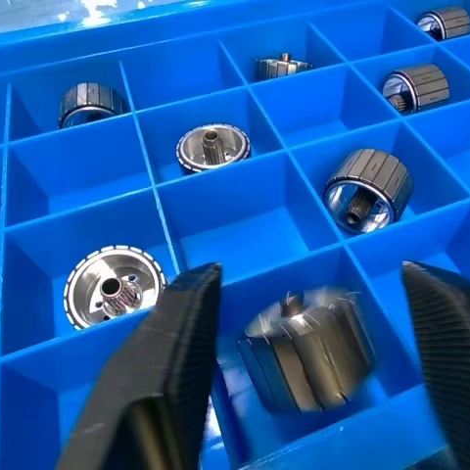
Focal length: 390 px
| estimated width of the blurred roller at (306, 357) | 4 cm |
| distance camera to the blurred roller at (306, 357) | 10 cm |
